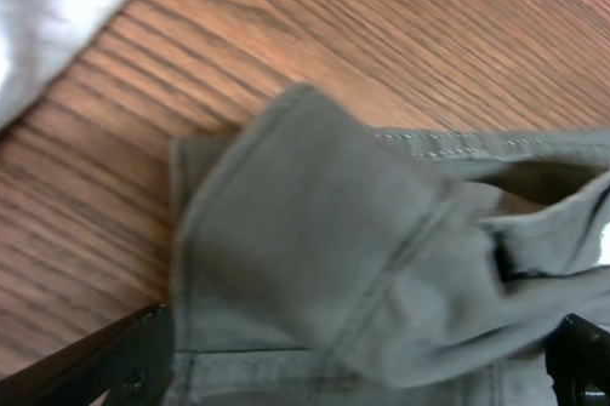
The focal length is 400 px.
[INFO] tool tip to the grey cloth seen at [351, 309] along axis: 0.01 m.
